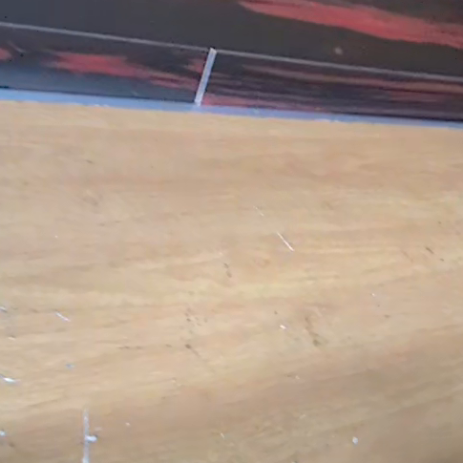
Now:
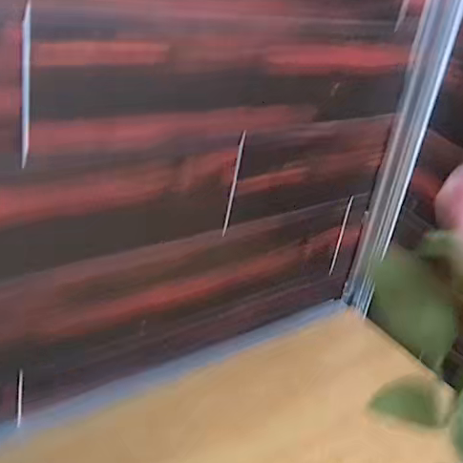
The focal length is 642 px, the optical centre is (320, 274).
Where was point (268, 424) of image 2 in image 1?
[442, 197]
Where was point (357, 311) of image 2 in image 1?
out of view
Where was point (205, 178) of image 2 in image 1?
out of view
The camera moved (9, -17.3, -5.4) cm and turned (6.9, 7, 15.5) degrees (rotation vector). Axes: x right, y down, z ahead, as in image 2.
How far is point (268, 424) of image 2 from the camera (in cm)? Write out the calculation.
Match in image 1: (442, 197)
Lens distortion: small, but non-square pixels can throw off triangulation
Depth by eye ≈ 72.4 cm
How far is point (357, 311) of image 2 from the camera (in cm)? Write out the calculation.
Match in image 1: out of view, so can't triangulate
Depth by eye ≈ 96.0 cm
